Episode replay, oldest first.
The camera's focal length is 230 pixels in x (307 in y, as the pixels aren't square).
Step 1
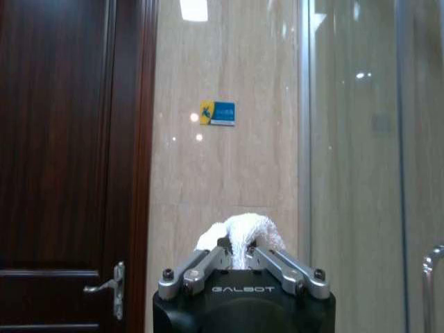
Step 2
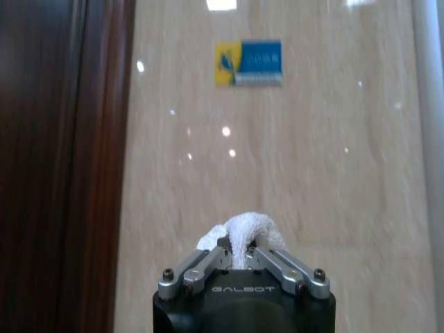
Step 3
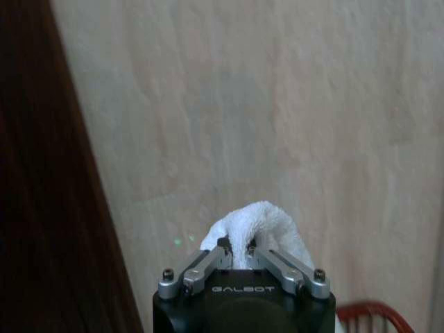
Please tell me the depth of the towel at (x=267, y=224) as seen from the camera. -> 7.1 inches.
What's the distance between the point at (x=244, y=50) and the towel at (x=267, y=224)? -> 6.4 inches.
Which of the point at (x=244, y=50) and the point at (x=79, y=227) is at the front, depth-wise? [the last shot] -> The point at (x=244, y=50).
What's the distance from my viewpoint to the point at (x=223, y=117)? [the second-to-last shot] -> 15.2 inches.
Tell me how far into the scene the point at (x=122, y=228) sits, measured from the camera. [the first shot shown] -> 32.0 inches.
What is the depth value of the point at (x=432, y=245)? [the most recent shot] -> 12.7 inches.
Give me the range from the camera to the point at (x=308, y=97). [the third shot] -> 10.9 inches.
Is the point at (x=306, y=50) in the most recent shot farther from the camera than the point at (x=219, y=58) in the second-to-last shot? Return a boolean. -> False
